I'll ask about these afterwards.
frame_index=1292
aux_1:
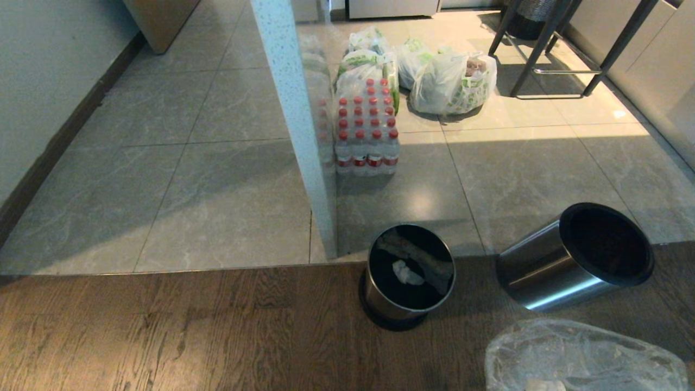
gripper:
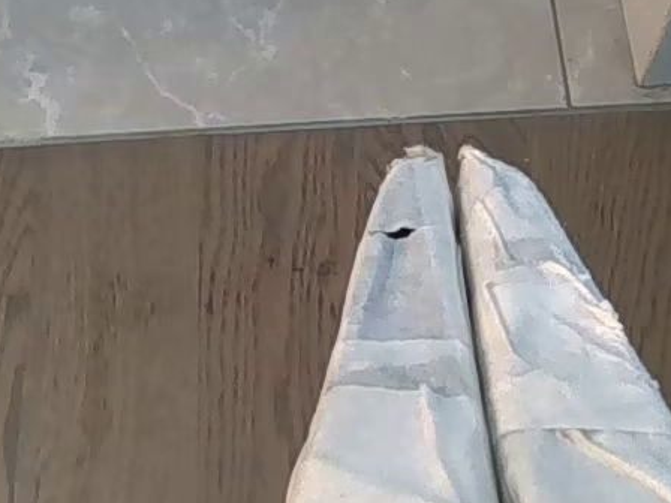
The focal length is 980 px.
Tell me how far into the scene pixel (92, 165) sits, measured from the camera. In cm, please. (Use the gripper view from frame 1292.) 78.2 cm.
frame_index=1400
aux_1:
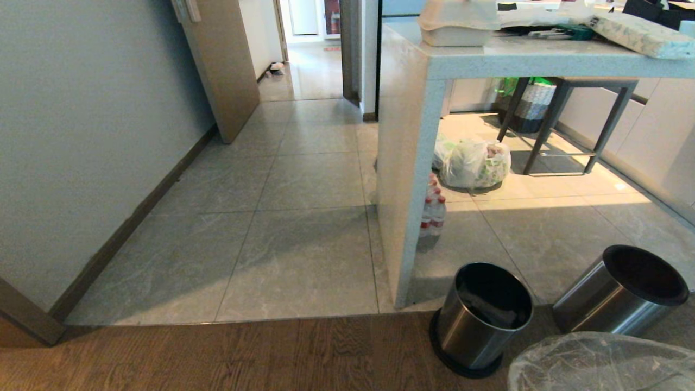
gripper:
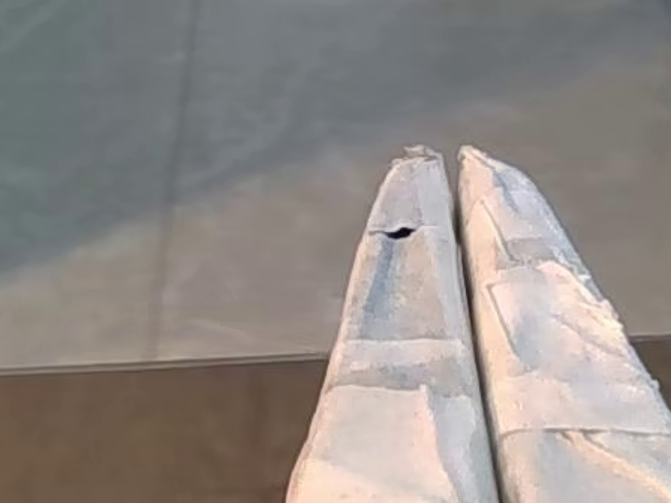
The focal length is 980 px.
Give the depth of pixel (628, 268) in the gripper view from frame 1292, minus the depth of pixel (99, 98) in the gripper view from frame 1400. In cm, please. -42.0 cm.
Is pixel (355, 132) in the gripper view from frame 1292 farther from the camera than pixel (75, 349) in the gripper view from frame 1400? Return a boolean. False
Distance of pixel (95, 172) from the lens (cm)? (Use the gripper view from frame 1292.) 77.9 cm.
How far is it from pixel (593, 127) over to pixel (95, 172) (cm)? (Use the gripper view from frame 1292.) 40.1 cm.
